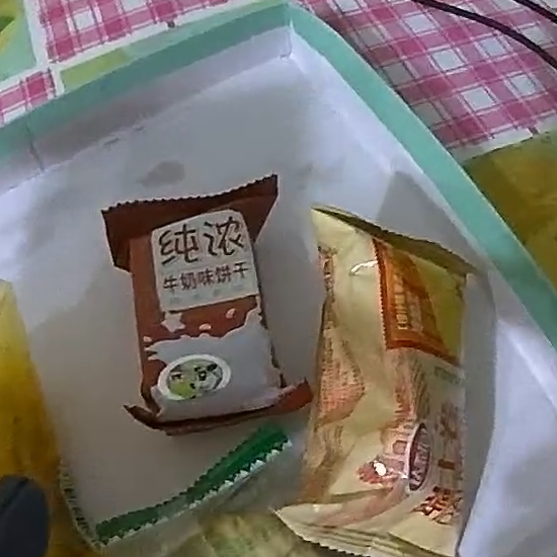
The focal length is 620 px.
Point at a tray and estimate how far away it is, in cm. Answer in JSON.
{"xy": [252, 93], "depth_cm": 25.4}
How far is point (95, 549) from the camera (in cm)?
16.8
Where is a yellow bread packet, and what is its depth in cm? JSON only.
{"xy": [382, 472], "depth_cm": 15.1}
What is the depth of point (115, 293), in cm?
21.9
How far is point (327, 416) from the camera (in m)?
0.168
